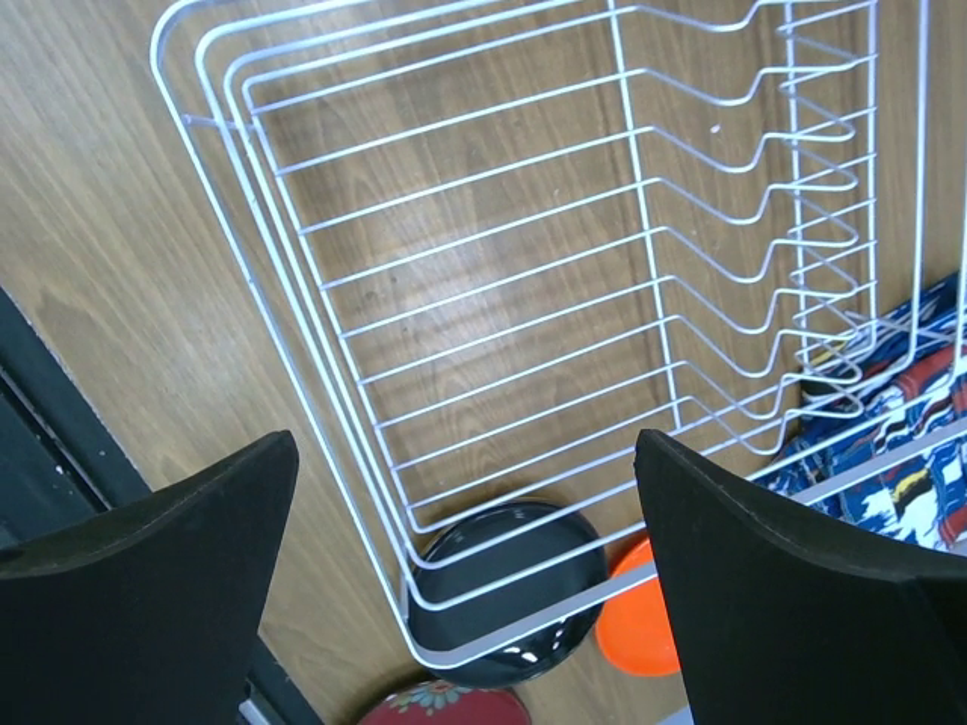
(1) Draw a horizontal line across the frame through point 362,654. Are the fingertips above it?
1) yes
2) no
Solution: 1
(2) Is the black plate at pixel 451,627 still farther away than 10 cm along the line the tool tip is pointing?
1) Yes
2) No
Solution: 2
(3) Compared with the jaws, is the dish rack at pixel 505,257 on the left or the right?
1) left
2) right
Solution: 2
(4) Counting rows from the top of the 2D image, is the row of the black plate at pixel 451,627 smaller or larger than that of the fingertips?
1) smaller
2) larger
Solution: 2
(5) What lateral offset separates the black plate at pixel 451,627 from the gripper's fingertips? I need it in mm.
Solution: 20 mm left
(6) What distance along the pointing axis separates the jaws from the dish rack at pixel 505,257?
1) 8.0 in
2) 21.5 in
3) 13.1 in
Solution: 1
